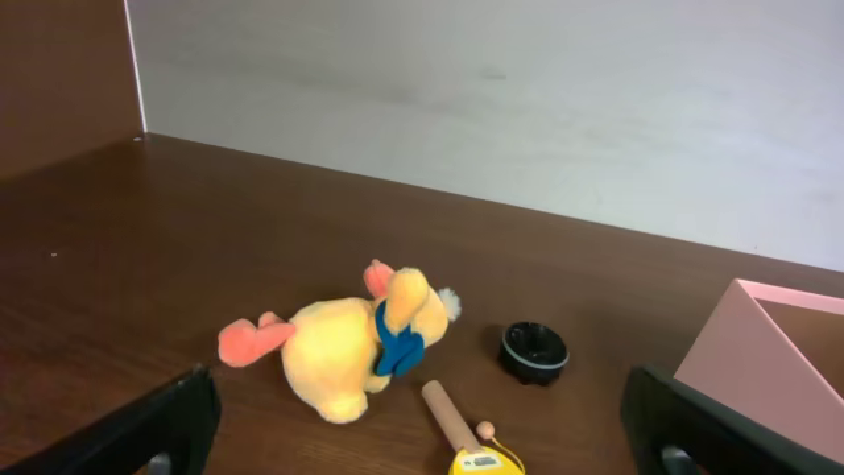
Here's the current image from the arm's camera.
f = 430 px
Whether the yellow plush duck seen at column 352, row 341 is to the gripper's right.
no
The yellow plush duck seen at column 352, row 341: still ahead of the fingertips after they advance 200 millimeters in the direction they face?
no
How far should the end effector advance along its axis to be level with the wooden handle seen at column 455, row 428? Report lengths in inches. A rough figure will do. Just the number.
5
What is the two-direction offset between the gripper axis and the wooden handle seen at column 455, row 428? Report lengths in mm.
right 21, down 157
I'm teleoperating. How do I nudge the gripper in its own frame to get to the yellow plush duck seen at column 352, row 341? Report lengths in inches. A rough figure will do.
left 2, down 4, forward 6
